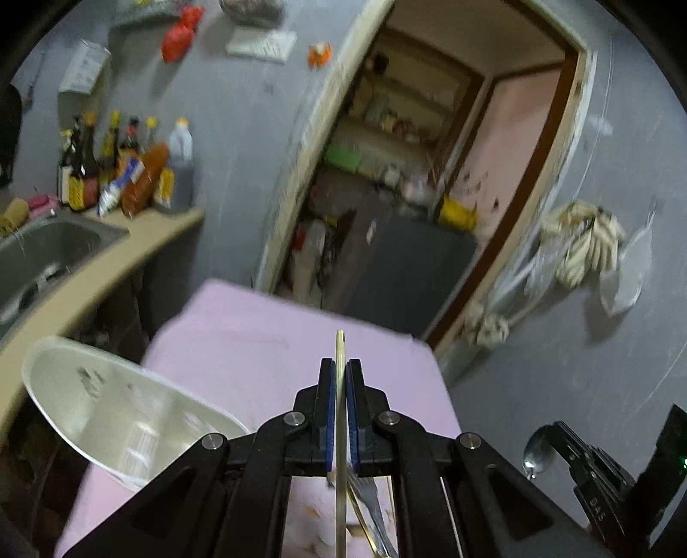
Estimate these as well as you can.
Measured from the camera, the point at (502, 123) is 107.9cm away.
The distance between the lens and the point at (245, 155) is 58.3cm.
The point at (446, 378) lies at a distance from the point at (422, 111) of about 182.7cm.
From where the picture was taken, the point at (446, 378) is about 101.6cm away.
